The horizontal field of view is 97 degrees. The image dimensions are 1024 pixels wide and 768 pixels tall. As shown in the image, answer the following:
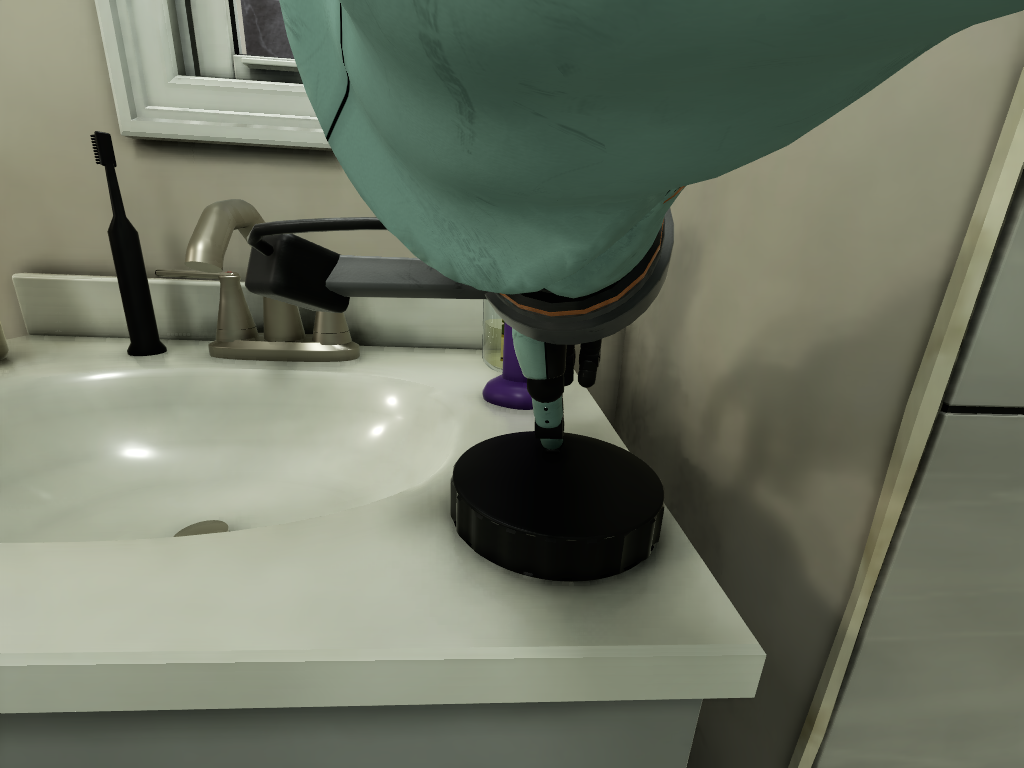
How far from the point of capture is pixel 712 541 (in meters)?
0.364

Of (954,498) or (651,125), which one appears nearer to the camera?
(651,125)

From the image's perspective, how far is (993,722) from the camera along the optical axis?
241 mm

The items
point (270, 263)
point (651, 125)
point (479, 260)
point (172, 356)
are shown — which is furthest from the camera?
point (172, 356)

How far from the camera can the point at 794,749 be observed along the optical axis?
0.869 feet

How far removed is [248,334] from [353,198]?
19.7 centimetres

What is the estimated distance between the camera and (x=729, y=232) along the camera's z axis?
13.82 inches

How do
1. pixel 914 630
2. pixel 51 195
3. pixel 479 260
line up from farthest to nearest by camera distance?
pixel 51 195
pixel 914 630
pixel 479 260

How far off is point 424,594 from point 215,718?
93 mm

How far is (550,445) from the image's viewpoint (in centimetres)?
24.4

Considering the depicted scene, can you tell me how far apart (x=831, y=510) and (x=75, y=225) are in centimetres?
77.8

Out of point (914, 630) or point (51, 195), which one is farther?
point (51, 195)

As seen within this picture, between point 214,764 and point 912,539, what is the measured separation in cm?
31.1

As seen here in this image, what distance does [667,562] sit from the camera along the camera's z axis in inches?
8.03

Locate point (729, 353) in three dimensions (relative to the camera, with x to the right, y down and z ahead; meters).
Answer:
(0.168, -0.023, 0.346)

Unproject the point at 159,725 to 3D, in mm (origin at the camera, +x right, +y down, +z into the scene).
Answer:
(-137, 132, 174)

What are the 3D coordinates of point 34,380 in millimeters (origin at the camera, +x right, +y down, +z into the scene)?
(-426, -3, 401)

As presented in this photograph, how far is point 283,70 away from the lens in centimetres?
49.7

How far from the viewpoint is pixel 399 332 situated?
0.562m

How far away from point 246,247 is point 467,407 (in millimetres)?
373

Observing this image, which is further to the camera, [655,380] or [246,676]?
[655,380]

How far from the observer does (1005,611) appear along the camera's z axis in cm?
21.7

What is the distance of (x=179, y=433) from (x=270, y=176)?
30.2cm
